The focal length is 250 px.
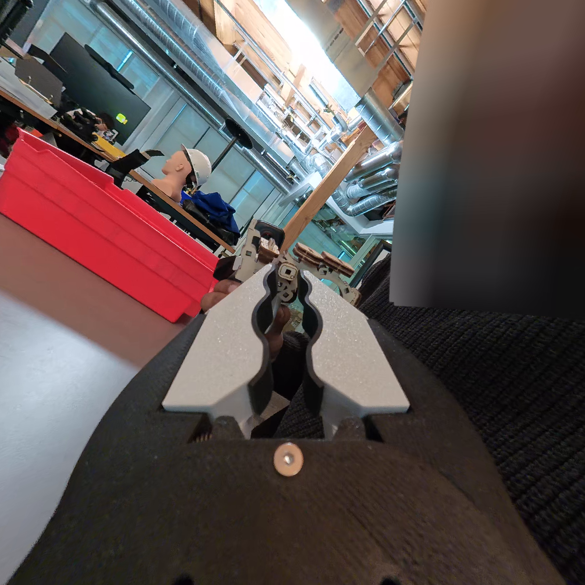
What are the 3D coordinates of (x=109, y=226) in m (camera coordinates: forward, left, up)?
(0.327, 0.244, 0.088)

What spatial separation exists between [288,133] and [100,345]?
4.826 metres

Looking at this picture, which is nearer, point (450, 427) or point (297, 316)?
point (450, 427)

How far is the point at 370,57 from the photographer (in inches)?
104.17

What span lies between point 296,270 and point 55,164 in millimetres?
358

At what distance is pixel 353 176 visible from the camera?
3.326 m

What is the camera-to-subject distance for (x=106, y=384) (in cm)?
20.5

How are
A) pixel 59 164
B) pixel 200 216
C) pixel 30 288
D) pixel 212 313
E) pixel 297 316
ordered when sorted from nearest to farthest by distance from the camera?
1. pixel 212 313
2. pixel 30 288
3. pixel 59 164
4. pixel 200 216
5. pixel 297 316

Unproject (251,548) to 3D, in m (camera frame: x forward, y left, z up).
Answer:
(0.040, 0.007, -0.041)

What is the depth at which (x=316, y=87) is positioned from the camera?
277.8 cm

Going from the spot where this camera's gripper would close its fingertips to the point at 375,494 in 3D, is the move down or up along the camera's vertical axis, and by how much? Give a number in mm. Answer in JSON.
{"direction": "down", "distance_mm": 52}

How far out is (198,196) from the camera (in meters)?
1.621

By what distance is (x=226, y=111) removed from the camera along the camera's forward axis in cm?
474.4

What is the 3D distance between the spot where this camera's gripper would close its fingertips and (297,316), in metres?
3.783

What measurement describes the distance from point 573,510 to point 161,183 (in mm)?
1982

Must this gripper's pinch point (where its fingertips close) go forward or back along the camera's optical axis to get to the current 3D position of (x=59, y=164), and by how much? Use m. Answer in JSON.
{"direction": "forward", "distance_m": 0.149}

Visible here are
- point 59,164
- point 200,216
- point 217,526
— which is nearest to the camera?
point 217,526

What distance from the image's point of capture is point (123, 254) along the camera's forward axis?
0.339 metres

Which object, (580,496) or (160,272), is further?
(160,272)

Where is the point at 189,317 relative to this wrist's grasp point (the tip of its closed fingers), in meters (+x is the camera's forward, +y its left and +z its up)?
(0.285, 0.185, -0.059)

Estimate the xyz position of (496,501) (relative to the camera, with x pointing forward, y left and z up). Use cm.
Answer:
(4.8, -4.0, -4.1)

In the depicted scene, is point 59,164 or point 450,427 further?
point 59,164

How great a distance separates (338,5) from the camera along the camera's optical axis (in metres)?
2.400

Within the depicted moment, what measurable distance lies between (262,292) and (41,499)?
0.500ft

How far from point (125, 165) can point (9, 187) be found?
3.685 metres

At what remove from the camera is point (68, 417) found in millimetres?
163

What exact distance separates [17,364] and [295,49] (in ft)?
10.743
